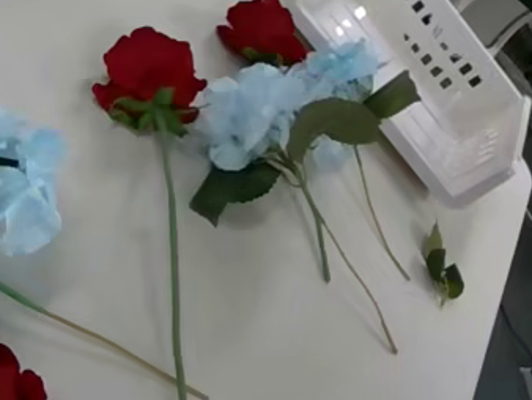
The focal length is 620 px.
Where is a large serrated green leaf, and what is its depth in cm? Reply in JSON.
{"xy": [342, 120], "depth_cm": 50.4}
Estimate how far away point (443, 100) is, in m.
1.01
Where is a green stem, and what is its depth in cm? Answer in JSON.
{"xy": [359, 162], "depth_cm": 74.6}
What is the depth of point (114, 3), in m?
0.58
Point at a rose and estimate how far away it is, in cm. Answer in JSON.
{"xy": [139, 65], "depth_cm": 49.2}
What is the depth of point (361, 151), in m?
0.77
